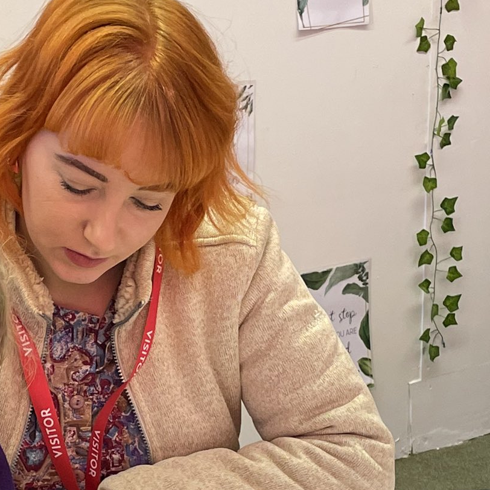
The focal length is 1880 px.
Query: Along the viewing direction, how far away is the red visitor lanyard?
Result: The picture puts the red visitor lanyard at a depth of 162 centimeters.
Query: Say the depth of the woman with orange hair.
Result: Measured from the camera, the woman with orange hair is 162 centimeters away.
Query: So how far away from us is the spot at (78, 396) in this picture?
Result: Relative to the camera, the spot at (78, 396) sits at a depth of 166 centimeters.
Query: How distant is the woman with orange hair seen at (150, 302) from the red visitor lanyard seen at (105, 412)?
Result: The Euclidean distance from the red visitor lanyard seen at (105, 412) to the woman with orange hair seen at (150, 302) measures 10 centimeters.
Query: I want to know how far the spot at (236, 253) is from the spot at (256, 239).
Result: Taking depth into account, the spot at (236, 253) and the spot at (256, 239) are 2 centimeters apart.
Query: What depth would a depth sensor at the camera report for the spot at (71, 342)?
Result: The distance from the camera to the spot at (71, 342) is 166 centimeters.
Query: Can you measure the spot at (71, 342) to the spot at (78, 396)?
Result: The direct distance between the spot at (71, 342) and the spot at (78, 396) works out to 5 centimeters.
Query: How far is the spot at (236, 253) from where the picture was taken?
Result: The distance from the camera to the spot at (236, 253) comes out to 163 centimeters.
